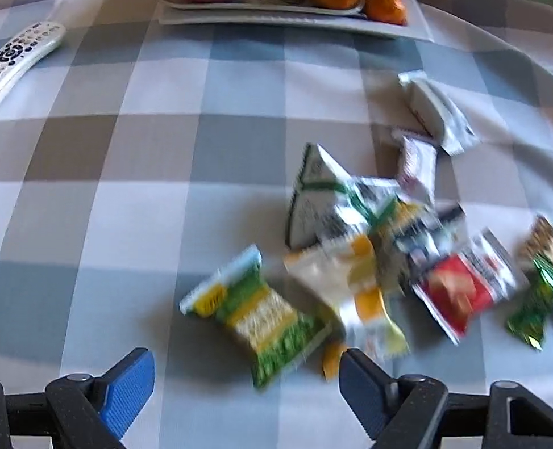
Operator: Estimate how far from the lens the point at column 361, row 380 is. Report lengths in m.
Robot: 0.114 m
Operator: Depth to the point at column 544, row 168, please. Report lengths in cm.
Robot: 30.6 cm
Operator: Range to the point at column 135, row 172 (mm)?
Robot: 276 mm
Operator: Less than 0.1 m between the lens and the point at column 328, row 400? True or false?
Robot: false
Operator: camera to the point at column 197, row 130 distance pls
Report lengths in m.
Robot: 0.296 m
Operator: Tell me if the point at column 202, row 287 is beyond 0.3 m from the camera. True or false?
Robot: false
